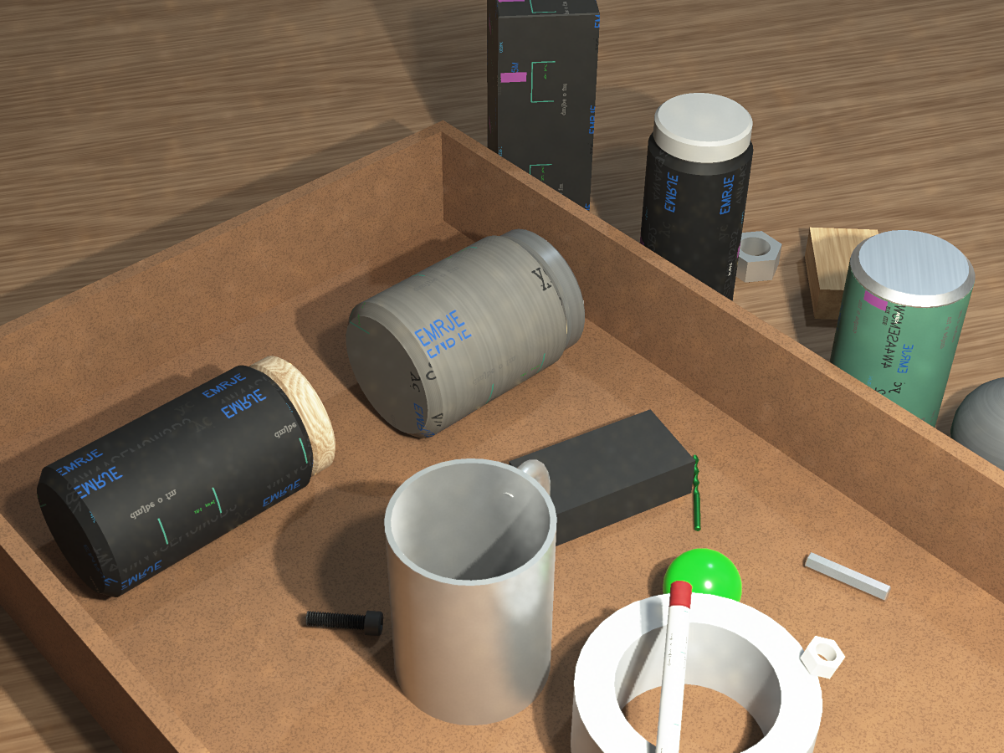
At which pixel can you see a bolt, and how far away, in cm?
[348, 621], 76.0 cm

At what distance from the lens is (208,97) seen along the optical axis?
3.795 ft

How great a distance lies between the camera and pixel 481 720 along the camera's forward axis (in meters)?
0.722

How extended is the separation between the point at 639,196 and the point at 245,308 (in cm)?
29.6

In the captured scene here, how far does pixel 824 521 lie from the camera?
82.4 centimetres

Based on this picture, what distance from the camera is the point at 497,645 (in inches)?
27.00

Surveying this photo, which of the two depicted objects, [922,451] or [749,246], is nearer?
[922,451]

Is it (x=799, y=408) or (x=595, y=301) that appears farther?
(x=595, y=301)

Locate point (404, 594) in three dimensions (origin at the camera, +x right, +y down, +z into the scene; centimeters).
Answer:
(-4.4, 9.9, 67.9)

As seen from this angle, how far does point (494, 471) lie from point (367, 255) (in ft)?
1.060

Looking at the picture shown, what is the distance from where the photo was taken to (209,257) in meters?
0.901

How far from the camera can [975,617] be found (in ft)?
2.542

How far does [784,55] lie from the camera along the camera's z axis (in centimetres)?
120.9

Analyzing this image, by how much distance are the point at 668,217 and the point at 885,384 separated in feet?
0.545

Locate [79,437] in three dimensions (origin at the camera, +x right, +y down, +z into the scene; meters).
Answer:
(-0.245, 0.036, 0.871)

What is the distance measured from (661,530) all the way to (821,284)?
223 mm

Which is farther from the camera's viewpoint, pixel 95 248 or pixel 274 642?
pixel 95 248

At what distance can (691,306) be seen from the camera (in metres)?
0.868
